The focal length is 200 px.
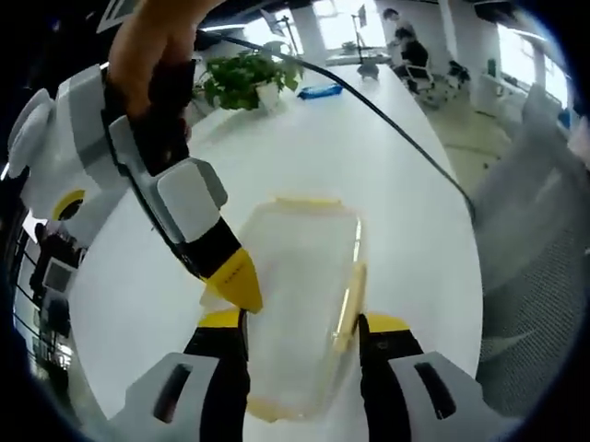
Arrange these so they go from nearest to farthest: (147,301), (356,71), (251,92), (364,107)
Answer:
(147,301), (364,107), (251,92), (356,71)

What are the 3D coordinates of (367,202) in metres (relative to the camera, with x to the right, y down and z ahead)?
(0.090, -0.025, 0.256)

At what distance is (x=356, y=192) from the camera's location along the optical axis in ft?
0.890

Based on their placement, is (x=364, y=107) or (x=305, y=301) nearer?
(x=305, y=301)

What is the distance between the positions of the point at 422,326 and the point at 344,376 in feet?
0.285

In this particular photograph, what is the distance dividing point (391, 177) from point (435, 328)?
0.222m

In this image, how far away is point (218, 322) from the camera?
0.281 feet

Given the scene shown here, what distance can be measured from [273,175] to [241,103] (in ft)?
1.439

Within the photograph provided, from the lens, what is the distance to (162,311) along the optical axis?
21.4cm

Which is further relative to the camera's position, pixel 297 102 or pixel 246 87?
pixel 297 102

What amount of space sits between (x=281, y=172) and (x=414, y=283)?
10.97 inches

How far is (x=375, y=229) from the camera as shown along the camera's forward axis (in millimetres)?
225

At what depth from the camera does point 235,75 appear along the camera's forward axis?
18.65 inches

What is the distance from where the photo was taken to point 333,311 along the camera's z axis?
6.95 inches

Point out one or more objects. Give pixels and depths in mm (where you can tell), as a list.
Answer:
- white table (406, 183): 260 mm
- clear container (295, 295)
- black cable (395, 125)
- potted plant (241, 82): 499 mm

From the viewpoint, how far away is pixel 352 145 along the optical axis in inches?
14.06

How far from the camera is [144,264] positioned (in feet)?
0.948

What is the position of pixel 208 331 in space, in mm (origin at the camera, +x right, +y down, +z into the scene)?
(-46, 55, 77)
